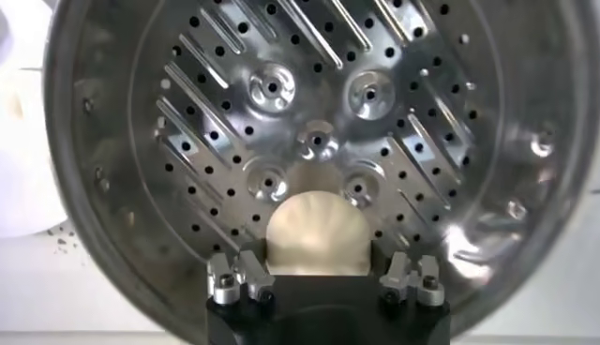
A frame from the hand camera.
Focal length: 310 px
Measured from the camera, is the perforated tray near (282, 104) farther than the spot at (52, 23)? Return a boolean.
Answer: True
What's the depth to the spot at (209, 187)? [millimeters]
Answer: That's 246 mm.
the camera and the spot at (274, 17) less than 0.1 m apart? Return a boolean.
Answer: False
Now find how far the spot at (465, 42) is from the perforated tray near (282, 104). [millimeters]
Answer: It comes to 135 mm.
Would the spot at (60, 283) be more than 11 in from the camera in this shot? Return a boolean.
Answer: True
